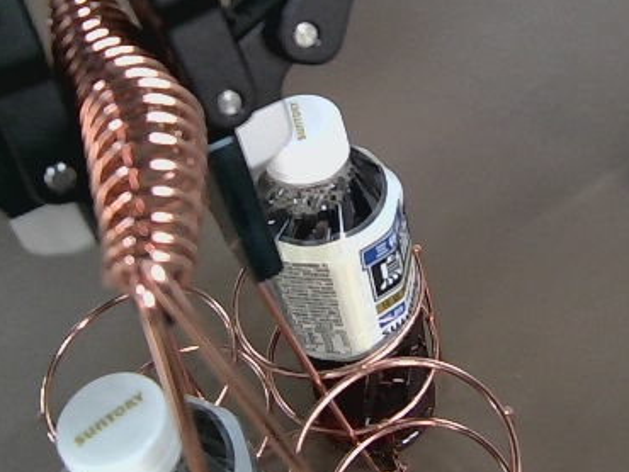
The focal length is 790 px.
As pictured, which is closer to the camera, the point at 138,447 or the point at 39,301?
the point at 138,447

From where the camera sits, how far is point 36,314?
1.784 ft

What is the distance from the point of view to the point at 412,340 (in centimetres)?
32.9

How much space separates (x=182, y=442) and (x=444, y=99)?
1.455ft

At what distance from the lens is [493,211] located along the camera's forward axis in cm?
49.2

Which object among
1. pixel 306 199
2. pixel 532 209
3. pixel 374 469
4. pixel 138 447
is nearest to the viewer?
pixel 138 447

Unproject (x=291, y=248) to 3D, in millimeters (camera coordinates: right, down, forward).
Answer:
(-8, 4, 282)

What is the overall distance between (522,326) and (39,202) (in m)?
0.34

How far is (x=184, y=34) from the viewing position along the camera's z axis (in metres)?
0.14

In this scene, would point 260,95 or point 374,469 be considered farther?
point 374,469

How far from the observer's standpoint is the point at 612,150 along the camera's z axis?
0.49 metres

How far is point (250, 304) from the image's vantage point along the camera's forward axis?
0.50 meters

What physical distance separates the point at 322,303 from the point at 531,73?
0.34m

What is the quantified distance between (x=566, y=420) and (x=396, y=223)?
0.18m

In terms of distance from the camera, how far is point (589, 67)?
0.55m

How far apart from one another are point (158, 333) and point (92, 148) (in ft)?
0.11

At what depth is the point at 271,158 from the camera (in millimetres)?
256

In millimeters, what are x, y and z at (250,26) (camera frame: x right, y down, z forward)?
(-12, -40, 148)

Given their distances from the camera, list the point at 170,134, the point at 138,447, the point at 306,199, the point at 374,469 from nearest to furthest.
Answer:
the point at 170,134 < the point at 138,447 < the point at 306,199 < the point at 374,469

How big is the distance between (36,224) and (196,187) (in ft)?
0.12

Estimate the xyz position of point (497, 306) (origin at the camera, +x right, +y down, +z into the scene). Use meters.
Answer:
(0.106, 0.041, 0.451)

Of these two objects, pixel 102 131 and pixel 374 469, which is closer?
pixel 102 131

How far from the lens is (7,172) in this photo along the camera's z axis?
0.488 feet
